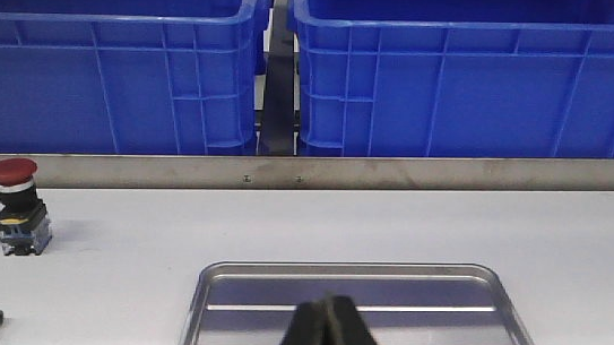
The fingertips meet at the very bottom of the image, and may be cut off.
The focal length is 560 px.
Input: Align with the silver-grey tray at (446, 324): left or right?
(1) left
(2) right
Output: 2
Input: Report the depth value at the silver-grey tray at (446, 324).
(1) 15.9 in
(2) 7.3 in
Output: 1
